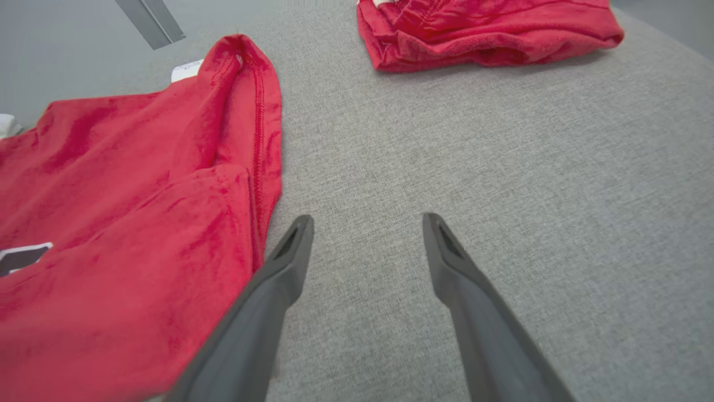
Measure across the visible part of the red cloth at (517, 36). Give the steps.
Physical size: about 18.2 cm
Edge pixels: (361, 36), (623, 36)
Size in the image = 623 - 361 = 262 px
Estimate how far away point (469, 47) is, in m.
0.17
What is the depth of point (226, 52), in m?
0.20
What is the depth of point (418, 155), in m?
0.16
